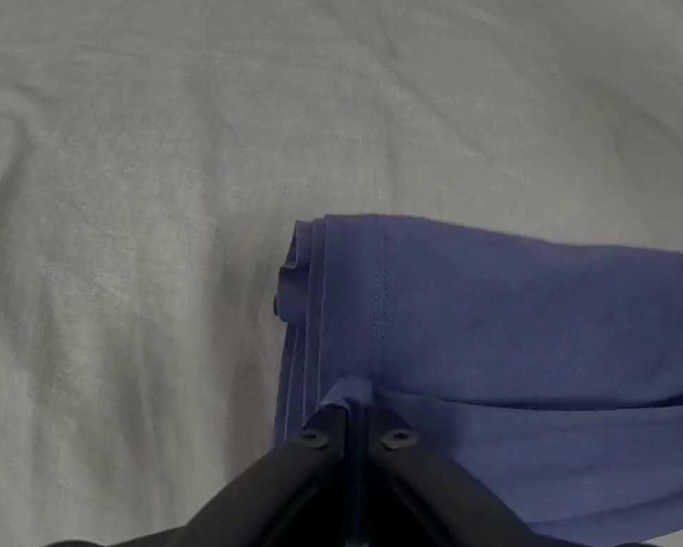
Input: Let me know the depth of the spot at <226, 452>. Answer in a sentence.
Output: I'd estimate 12.1 cm.
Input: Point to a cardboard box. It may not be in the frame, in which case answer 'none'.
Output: none
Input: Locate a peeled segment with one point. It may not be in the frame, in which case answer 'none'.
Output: none
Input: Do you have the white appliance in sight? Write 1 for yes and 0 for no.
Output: 0
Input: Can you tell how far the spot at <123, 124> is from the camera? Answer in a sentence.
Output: I'd estimate 18.2 cm.
